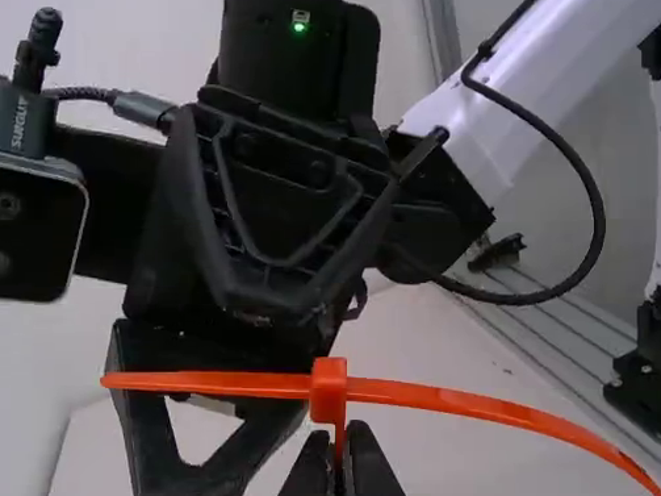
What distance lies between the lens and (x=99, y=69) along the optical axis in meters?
0.74

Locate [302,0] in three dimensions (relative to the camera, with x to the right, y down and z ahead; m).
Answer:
(-0.011, -0.102, 0.216)

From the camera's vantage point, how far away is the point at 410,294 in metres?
0.94

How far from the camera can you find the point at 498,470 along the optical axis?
0.54 metres

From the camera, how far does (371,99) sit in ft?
0.82

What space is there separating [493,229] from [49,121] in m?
0.90

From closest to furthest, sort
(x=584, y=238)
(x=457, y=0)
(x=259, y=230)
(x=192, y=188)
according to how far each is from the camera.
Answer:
(x=192, y=188) < (x=259, y=230) < (x=457, y=0) < (x=584, y=238)

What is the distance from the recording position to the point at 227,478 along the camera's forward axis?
0.11 metres

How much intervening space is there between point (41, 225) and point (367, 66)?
158 millimetres

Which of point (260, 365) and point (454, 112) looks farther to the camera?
point (454, 112)

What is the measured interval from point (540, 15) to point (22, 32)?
70.2 centimetres

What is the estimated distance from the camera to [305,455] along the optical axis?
0.255 ft

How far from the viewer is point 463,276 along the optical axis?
877 millimetres

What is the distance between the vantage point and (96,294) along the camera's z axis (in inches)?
33.02

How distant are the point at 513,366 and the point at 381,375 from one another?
0.607 ft

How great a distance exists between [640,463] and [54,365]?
853 mm

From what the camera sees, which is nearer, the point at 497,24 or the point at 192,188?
the point at 192,188

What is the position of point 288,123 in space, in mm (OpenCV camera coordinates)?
(-14, -41, 170)

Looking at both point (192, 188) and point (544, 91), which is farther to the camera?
point (544, 91)

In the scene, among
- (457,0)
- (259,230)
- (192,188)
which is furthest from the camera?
(457,0)

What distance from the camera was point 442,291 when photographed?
918mm

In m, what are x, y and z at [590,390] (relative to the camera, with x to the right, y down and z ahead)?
(0.301, 0.164, 0.580)

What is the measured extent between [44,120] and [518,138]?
218 millimetres
